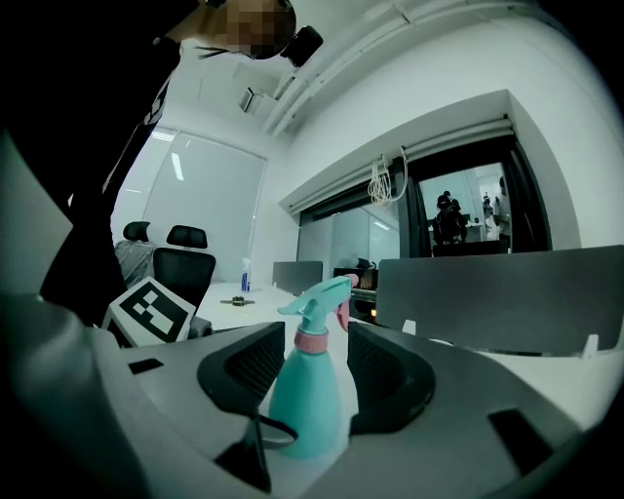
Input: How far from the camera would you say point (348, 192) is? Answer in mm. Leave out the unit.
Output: 1422
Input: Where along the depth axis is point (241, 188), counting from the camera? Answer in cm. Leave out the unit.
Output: 155.8
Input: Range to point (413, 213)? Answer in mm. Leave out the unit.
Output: 771
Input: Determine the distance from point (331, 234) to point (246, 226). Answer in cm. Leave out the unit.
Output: 120.4
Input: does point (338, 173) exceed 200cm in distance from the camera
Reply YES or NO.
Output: NO
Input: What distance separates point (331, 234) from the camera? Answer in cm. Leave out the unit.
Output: 218.2
